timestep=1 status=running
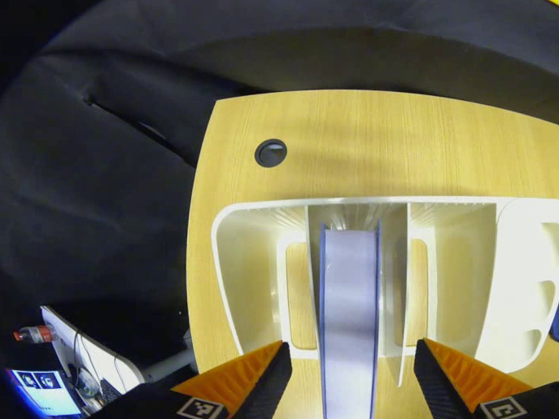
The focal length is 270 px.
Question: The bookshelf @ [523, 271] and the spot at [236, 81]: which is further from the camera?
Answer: the spot at [236, 81]

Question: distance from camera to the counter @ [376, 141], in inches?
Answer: approx. 15 inches

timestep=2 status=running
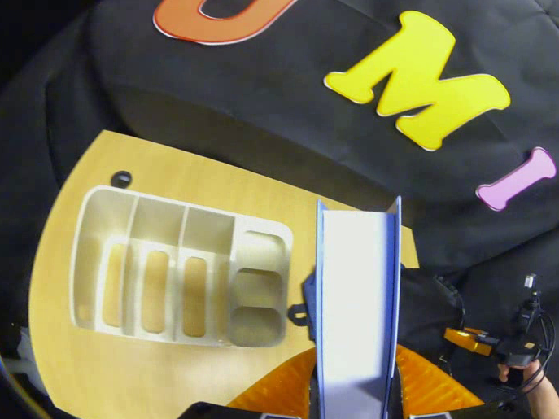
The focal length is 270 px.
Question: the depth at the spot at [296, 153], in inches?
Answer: approx. 26 inches

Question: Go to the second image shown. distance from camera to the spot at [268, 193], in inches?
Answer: approx. 29 inches

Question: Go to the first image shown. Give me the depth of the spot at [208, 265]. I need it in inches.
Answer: approx. 16 inches

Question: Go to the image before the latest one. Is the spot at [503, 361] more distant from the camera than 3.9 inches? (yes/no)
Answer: yes

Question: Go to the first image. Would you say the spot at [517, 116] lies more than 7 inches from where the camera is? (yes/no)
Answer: yes

